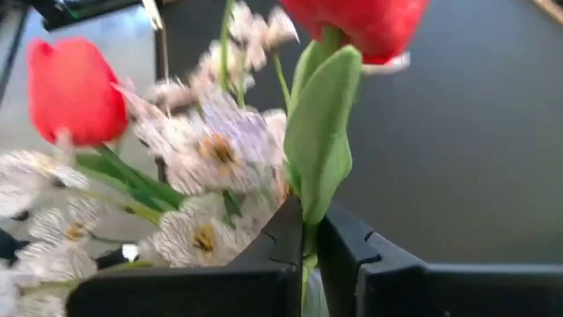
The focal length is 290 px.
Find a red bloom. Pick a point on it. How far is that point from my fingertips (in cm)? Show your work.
Where the fingertips would meet: at (315, 208), depth ≈ 10.9 cm
Red bloom: at (76, 104), depth ≈ 11.5 cm
Forward = object depth - fingertip depth = 11.5 - 10.9 = 0.6 cm
Right of the fingertips ≈ -9.6 cm
Down from the fingertips ≈ -4.1 cm
Straight-line distance = √(forward² + right² + down²) = √(0.6² + (-9.6)² + (-4.1)²) = 10.5 cm
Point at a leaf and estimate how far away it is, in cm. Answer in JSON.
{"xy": [315, 144], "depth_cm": 7.7}
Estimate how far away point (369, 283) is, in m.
0.06
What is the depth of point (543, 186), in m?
0.36
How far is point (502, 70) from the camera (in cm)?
46.2
